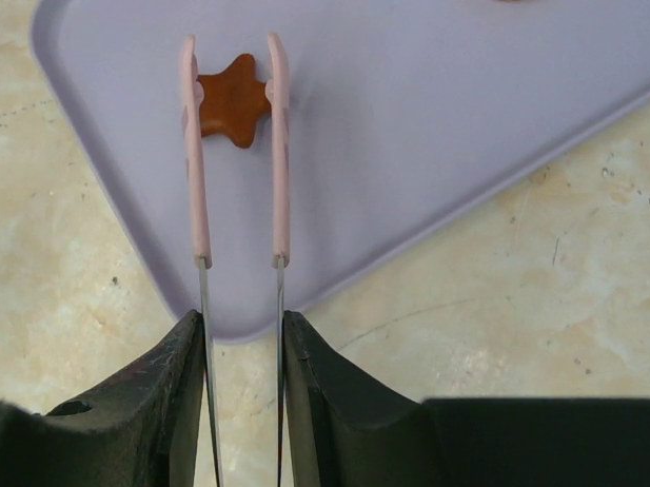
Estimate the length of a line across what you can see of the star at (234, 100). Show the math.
Real size ≈ 4.3 cm
Edges: (233, 61), (236, 146)
Size in the image = √((236 − 233)² + (146 − 61)²) = 85 px
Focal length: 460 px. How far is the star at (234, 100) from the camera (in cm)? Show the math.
Depth = focal length × real size ÷ size in the image = 460 × 4.3 ÷ 85 = 23.3 cm
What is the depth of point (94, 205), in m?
0.240
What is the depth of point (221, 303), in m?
0.219
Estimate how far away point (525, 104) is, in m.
0.200
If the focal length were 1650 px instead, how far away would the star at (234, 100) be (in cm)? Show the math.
Depth = focal length × real size ÷ size in the image = 1650 × 4.3 ÷ 85 = 83.5 cm
